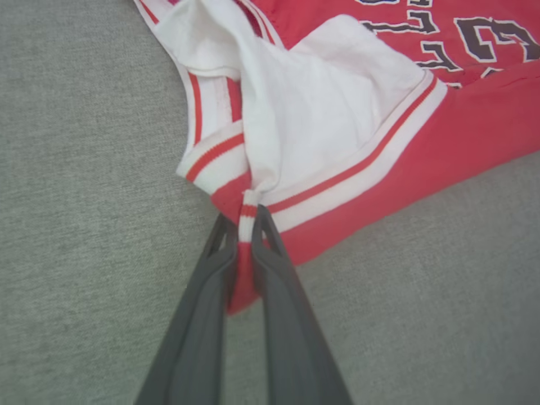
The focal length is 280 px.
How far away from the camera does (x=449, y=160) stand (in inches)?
6.37

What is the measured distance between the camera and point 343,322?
14.0 cm

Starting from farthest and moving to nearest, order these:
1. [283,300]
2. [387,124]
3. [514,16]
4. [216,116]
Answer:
[514,16] > [387,124] > [216,116] > [283,300]

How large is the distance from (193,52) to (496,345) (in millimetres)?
224

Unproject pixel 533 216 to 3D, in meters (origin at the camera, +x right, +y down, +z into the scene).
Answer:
(0.170, 0.009, 0.179)

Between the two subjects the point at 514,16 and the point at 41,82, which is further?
the point at 514,16

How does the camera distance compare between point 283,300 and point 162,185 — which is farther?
point 162,185

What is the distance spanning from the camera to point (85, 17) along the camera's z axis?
0.502 feet

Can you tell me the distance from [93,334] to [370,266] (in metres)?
0.135

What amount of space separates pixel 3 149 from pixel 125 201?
0.067 metres

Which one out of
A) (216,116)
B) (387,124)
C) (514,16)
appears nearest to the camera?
(216,116)

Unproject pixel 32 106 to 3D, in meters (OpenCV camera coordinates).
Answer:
(-0.124, -0.050, 0.133)

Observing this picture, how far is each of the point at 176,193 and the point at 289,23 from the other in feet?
0.409

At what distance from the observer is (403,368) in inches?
5.65

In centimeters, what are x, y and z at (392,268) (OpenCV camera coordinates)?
(6.5, 3.5, 15.0)

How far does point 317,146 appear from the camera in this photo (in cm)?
12.7

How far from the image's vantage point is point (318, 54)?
0.483 feet

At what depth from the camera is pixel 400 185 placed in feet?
0.483

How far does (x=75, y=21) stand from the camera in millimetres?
151

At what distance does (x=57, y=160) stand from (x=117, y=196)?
0.116ft

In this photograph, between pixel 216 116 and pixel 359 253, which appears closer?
pixel 216 116

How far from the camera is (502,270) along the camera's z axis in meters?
0.167
